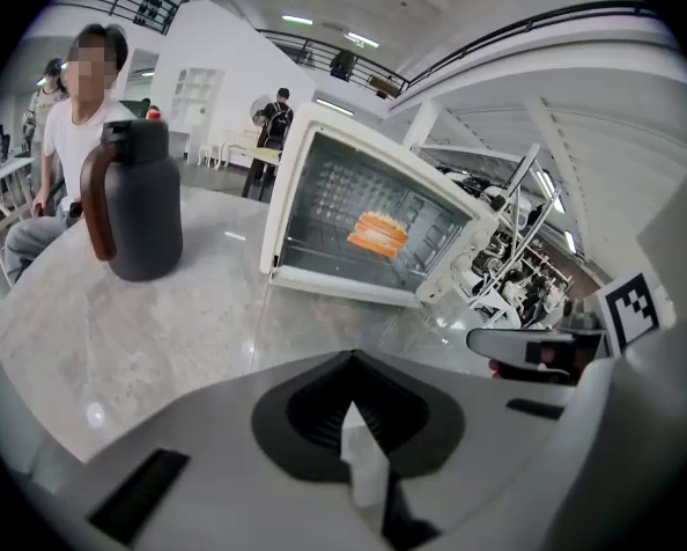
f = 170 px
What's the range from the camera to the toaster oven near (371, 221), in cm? From the lens, the toaster oven near (371, 221) is about 31.0 cm away.
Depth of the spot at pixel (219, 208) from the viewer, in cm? The z-distance from the camera to the spot at pixel (219, 208) is 40.0 cm.
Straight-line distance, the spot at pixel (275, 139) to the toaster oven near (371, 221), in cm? The distance of the spot at pixel (275, 139) from the toaster oven near (371, 221) is about 289.9 cm.
